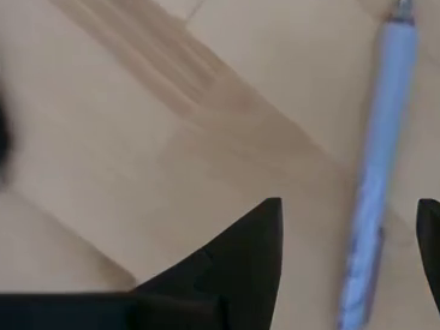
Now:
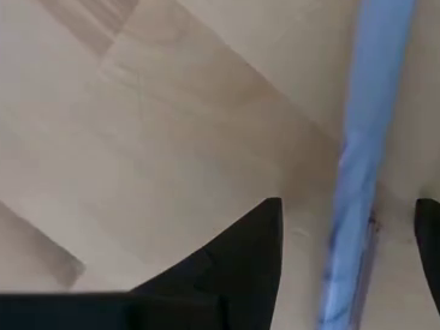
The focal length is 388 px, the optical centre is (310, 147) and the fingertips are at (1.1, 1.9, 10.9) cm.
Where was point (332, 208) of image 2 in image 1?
[353, 221]
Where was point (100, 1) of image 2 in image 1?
[185, 79]
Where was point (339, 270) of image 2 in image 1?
[358, 268]
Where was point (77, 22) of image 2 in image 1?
[166, 93]
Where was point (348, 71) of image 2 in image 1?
[365, 132]
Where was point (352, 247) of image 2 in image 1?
[368, 251]
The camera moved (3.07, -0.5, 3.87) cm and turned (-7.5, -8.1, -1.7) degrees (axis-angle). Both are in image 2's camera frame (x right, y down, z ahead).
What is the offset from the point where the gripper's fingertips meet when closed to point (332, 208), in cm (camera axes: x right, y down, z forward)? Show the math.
Match in image 1: (353, 221)
Lens distortion: small
Without the rotation = (353, 221) rotated by (7.5, 8.1, 1.7) degrees = (407, 173)
Disparity in x = 407 - 332 = 75 px
Pixels from centre = 407 - 310 = 97 px
Depth = (focal length * move right - pixels from centre * move ahead) / disparity = (388 * 3.07 - 97 * 3.87) / 75 = (1191.16 - 375.39) / 75 = 815.77 / 75 = 10.9 cm
Right of the camera = (x - centre x) * depth / focal length = (332 - 310) * 10.9 / 388 = 0.6 cm
Down from the camera = (y - centre y) * depth / focal length = (208 - 147) * 10.9 / 388 = 1.7 cm
Offset = (right, down, depth) - fingertips = (0.6, 1.7, 10.9) - (1.1, 1.9, 10.9) = (-0.5, -0.2, 0.0) cm
Is that point where the fingertips would close? yes
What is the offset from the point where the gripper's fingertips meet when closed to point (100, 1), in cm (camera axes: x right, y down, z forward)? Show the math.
Match in image 1: (185, 79)
Lens distortion: small
Without the rotation = (185, 79) rotated by (7.5, 8.1, 1.7) degrees = (243, 25)
Disparity in x = 243 - 100 = 143 px
Pixels from centre = 243 - 310 = -67 px
Depth = (focal length * move right - pixels from centre * move ahead) / disparity = (388 * 3.07 - (-67) * 3.87) / 143 = (1191.16 - (-259.29)) / 143 = 1450.45 / 143 = 10.1 cm
Right of the camera = (x - centre x) * depth / focal length = (100 - 310) * 10.1 / 388 = -5.5 cm
Down from the camera = (y - centre y) * depth / focal length = (1 - 147) * 10.1 / 388 = -3.8 cm
Offset = (right, down, depth) - fingertips = (-5.5, -3.8, 10.1) - (1.1, 1.9, 10.9) = (-6.6, -5.7, -0.8) cm
Is that point where the fingertips would close? no
